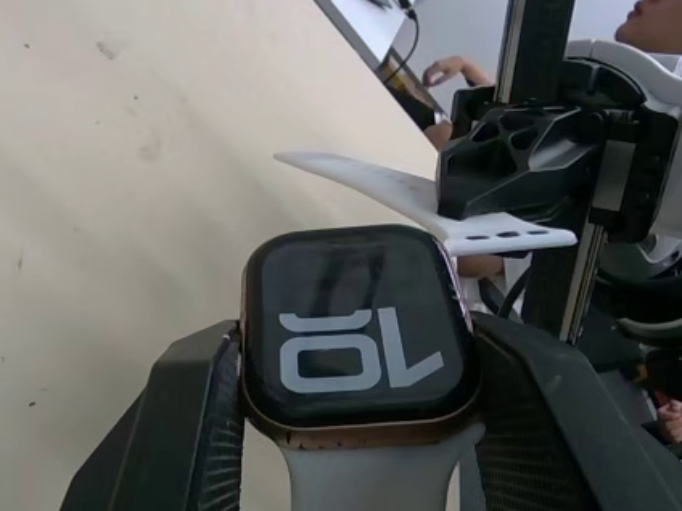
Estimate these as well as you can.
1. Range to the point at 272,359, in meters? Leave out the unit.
0.090
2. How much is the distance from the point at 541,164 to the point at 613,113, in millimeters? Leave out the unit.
35
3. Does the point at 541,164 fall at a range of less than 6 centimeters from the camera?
Nope.
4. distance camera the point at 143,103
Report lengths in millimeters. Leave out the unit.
265
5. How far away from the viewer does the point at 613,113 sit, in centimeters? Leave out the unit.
17.1
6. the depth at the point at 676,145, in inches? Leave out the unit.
6.7
